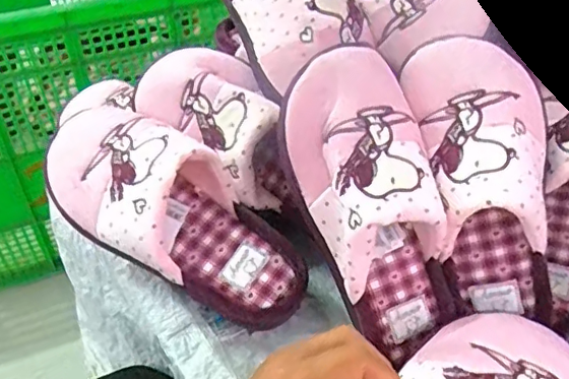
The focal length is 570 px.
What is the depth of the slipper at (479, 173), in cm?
41.7
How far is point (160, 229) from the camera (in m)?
0.40
